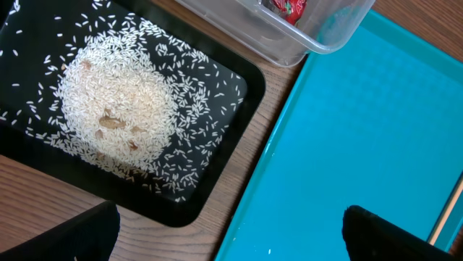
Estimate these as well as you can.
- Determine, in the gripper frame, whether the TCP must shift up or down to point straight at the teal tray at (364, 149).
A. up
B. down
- B
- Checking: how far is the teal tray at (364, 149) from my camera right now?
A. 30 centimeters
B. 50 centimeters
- A
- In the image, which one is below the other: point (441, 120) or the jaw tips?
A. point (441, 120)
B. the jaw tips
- B
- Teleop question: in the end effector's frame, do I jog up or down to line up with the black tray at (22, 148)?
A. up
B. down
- B
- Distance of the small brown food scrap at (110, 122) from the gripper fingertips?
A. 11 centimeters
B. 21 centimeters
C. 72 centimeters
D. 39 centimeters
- B
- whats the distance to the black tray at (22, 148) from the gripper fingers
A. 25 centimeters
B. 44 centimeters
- A
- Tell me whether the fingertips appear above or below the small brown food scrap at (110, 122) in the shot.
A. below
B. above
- A
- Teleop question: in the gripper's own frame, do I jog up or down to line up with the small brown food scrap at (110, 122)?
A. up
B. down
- B
